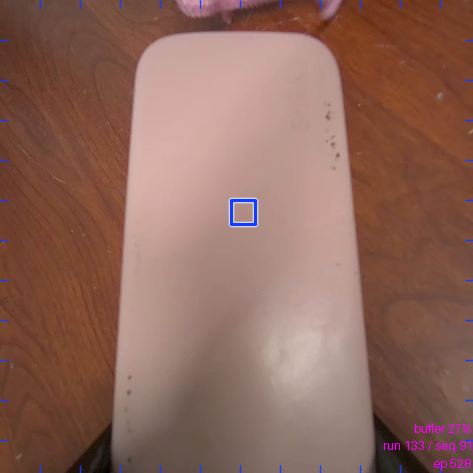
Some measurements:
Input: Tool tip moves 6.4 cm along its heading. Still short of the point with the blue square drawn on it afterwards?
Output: No.
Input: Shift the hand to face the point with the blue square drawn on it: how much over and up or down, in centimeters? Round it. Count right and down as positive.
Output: [0, -6]
